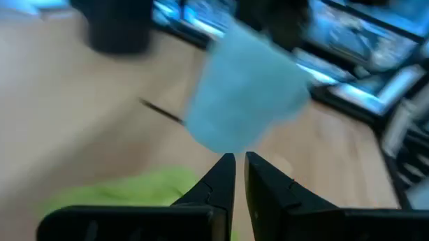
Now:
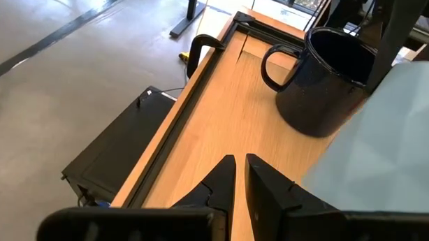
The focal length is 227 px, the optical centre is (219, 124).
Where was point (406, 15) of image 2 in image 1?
moved
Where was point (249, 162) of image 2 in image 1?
on the gripper
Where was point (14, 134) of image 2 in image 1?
out of view
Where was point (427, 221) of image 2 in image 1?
on the gripper
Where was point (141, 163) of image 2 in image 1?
out of view
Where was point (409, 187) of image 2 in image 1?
out of view
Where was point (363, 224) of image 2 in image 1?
on the gripper
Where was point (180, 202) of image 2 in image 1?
on the gripper
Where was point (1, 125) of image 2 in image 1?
out of view
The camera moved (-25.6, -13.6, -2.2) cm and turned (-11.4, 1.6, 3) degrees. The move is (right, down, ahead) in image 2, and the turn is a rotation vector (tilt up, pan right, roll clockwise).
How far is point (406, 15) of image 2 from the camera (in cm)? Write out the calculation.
In image 1: it moved, so can't triangulate
Depth ≈ 13.9 cm
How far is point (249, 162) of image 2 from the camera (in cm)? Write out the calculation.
In image 1: it moves with the camera, so can't triangulate
Depth ≈ 9.3 cm
